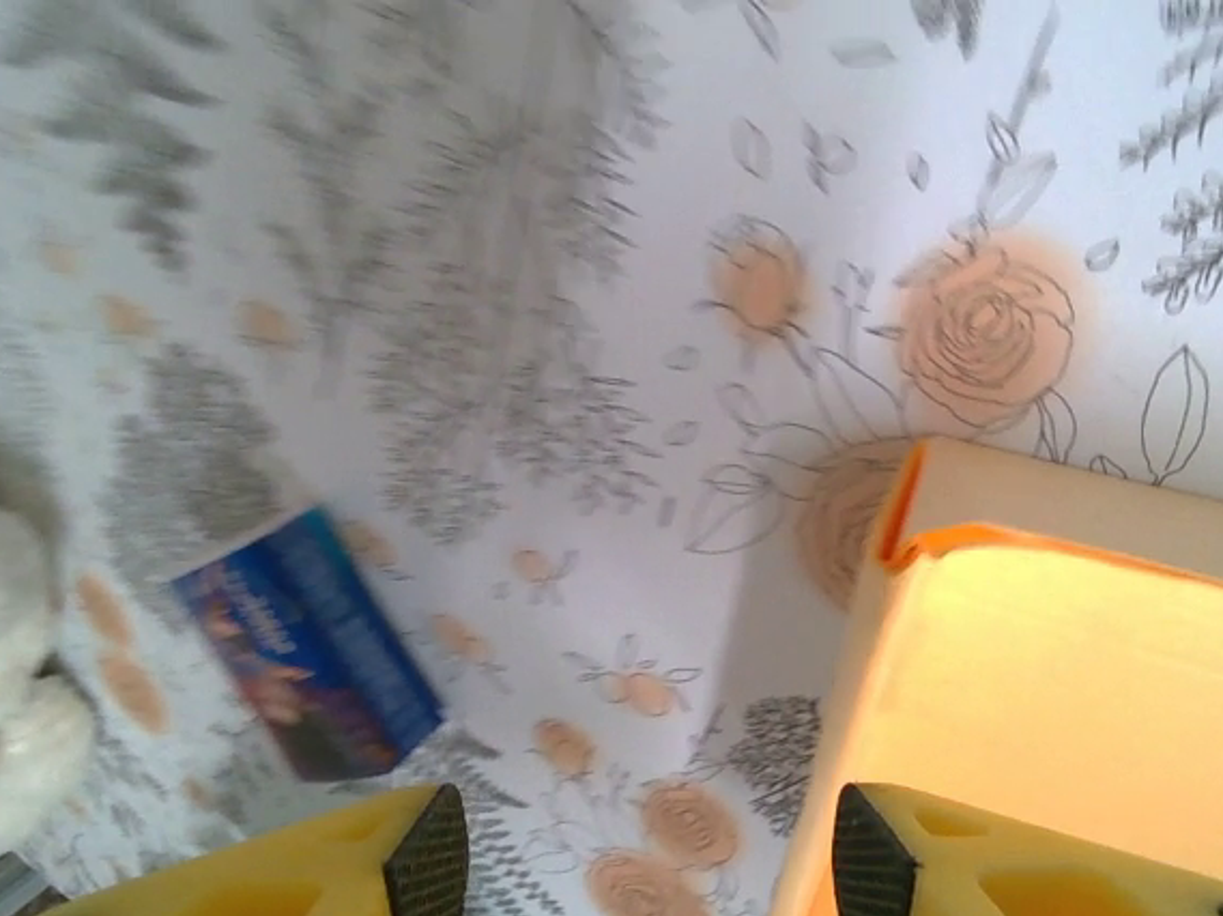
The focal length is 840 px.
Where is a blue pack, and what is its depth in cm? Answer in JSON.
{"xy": [304, 646], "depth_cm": 22.0}
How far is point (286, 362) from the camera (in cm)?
21.4
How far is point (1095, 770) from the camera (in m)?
0.158
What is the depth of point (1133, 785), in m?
0.155
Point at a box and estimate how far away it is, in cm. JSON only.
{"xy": [1099, 689], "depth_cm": 15.0}
